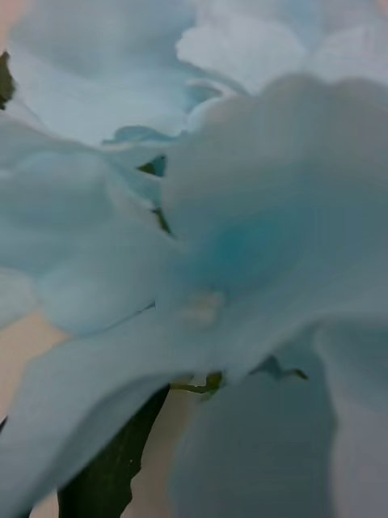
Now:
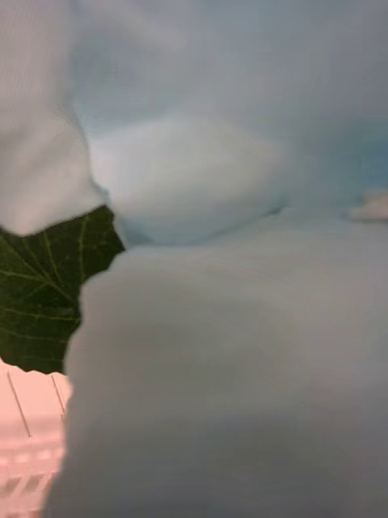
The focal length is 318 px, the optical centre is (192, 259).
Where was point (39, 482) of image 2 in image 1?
out of view
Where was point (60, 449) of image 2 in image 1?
out of view
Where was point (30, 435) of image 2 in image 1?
out of view
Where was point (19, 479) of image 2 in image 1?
out of view
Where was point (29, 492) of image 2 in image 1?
out of view
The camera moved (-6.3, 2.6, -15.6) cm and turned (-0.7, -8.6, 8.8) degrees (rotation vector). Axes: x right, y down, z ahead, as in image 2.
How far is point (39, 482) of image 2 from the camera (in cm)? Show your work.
Same point in image 1: out of view, so can't triangulate
Depth by eye ~ 31.1 cm
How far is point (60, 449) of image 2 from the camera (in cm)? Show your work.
Same point in image 1: out of view, so can't triangulate
Depth by eye ~ 32.9 cm
